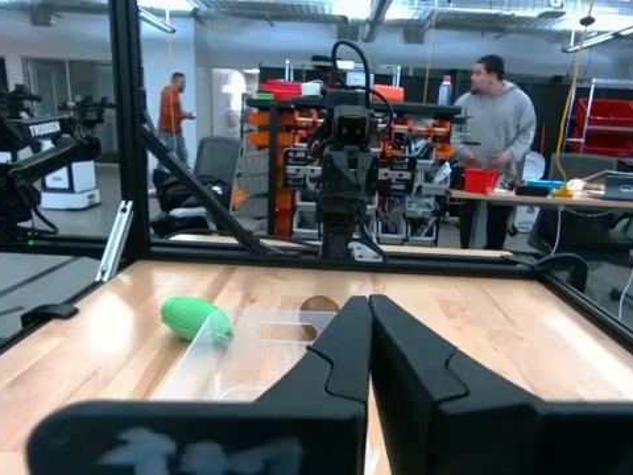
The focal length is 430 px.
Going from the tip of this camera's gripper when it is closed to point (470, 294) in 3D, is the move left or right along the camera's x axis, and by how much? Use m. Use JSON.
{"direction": "right", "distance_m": 0.230}

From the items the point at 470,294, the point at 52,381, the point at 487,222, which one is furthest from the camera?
the point at 487,222

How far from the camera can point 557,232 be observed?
260.0 centimetres

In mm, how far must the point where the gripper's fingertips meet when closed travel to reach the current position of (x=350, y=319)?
22

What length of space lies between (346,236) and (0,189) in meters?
0.609

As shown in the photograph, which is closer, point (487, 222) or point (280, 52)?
point (487, 222)

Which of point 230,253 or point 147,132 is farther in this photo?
point 230,253

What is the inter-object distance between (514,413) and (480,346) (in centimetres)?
51.9

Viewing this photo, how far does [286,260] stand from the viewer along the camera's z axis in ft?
2.489

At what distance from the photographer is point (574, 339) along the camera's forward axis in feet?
1.746

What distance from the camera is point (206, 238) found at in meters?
0.856

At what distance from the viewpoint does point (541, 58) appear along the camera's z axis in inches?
177.79

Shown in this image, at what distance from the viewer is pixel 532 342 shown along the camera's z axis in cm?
52.5

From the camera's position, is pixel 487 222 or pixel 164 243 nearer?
pixel 164 243

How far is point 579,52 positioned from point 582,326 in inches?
193.96

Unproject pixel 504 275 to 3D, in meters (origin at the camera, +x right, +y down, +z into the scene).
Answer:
(0.335, 0.067, 0.749)

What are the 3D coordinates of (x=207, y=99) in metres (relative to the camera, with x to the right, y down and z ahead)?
(-1.235, -1.570, 4.872)

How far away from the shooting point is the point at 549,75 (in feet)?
14.819

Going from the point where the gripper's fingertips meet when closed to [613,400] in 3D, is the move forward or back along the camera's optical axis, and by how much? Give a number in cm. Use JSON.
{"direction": "forward", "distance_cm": 30.6}

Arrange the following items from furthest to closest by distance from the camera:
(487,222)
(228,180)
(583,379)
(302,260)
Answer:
(487,222)
(228,180)
(302,260)
(583,379)

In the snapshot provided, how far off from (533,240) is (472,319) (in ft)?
8.914

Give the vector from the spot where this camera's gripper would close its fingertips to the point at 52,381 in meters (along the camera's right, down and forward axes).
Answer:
(-0.269, 0.121, 0.305)

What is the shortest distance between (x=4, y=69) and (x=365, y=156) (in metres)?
5.589

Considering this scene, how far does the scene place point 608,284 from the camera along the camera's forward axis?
297.5cm

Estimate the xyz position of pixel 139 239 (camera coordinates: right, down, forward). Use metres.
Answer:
(-0.312, 0.004, 0.756)

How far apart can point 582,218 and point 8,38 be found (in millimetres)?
5706

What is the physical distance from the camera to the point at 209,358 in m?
0.454
